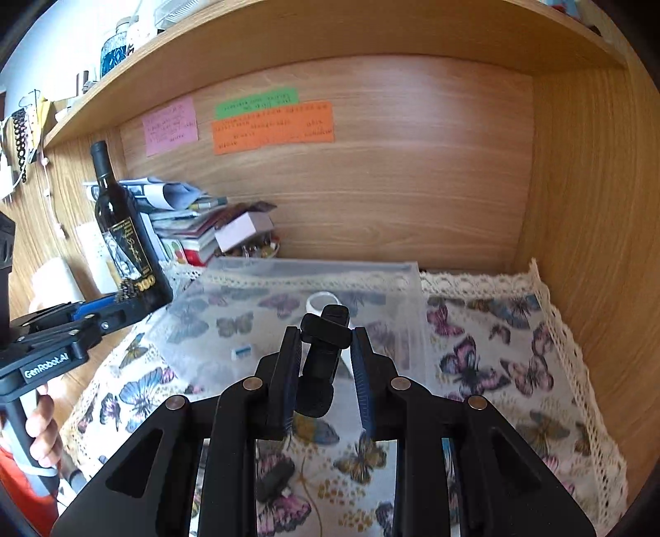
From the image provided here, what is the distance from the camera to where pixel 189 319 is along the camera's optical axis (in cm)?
31.7

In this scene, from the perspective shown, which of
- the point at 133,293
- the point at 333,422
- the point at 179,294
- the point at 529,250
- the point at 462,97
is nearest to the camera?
the point at 133,293

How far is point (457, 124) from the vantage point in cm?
27.6

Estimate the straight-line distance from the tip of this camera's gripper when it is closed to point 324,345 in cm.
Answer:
1.4

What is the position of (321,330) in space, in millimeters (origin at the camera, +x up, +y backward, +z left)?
(-26, -114, 1)

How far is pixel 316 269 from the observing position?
330mm

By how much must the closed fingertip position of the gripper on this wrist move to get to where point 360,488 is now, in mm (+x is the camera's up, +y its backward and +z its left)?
(-128, -13, -27)

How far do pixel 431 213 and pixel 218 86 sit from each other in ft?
1.301

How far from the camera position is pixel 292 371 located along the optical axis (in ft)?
0.280

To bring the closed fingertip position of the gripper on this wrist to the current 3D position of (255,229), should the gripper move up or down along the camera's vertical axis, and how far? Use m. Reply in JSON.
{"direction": "up", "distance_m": 0.100}

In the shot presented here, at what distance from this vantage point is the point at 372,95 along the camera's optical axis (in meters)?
0.283

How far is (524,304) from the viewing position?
269 mm

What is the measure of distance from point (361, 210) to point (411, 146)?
12.7 centimetres

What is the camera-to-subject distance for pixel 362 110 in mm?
298

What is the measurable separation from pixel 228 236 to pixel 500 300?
0.409m

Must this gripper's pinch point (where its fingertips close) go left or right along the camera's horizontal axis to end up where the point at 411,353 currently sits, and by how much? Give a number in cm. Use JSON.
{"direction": "right", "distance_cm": 9.3}

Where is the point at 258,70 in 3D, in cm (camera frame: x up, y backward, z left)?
(29.7, -27.7, 9.6)

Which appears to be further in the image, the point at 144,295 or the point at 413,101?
the point at 144,295

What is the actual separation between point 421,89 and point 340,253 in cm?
29.4

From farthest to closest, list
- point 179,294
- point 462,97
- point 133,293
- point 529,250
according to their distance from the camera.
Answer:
1. point 179,294
2. point 529,250
3. point 462,97
4. point 133,293

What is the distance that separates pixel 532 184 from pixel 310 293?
0.385m

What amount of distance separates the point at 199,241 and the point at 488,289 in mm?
429

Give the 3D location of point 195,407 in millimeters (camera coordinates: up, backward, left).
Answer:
(-43, -67, 42)

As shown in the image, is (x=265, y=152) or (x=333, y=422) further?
(x=265, y=152)

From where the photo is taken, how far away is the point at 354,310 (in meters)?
0.319

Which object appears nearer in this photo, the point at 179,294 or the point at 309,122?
the point at 309,122

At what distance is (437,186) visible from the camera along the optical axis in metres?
0.335
